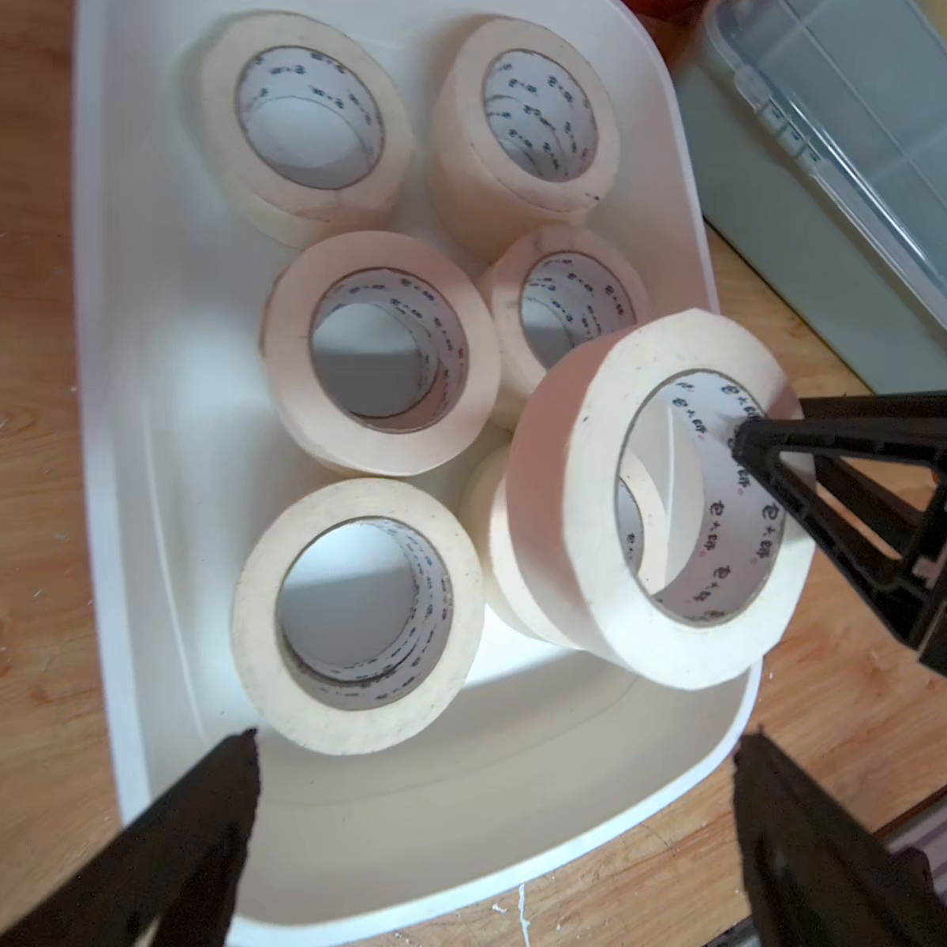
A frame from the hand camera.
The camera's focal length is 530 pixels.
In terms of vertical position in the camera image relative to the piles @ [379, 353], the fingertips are further down.
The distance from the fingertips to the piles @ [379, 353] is 27 cm.
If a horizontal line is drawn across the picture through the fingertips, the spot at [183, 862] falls below it.
